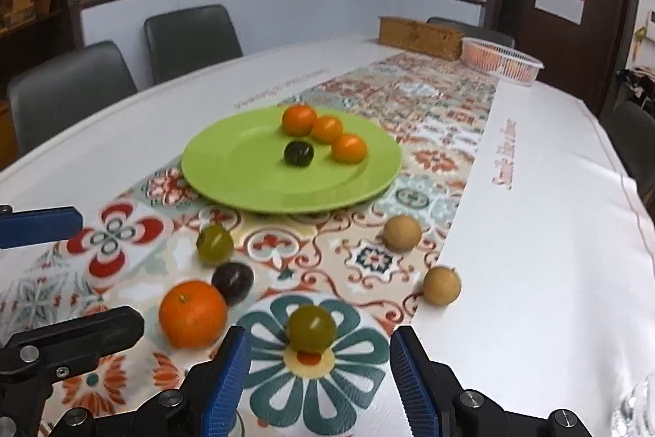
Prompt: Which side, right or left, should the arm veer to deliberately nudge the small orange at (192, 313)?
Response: left

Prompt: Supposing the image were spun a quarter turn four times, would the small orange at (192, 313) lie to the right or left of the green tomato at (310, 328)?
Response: left

